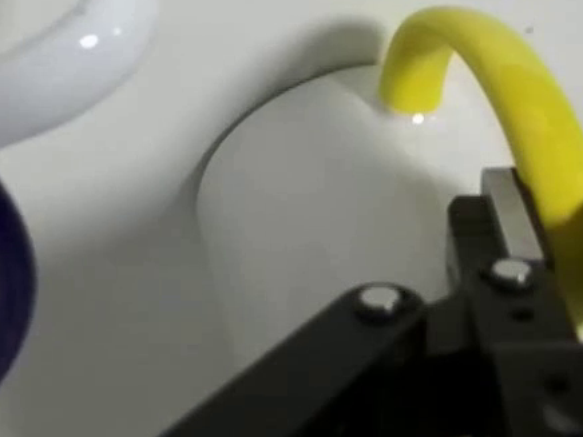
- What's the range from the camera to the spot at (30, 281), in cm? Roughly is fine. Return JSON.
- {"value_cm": 12}
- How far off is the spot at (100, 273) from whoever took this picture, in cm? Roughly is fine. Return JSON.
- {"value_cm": 25}
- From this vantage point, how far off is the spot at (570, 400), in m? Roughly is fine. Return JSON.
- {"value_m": 0.09}
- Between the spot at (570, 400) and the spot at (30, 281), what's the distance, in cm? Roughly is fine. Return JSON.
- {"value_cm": 7}
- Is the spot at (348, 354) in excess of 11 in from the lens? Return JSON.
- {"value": false}
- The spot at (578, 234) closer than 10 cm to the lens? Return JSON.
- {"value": false}
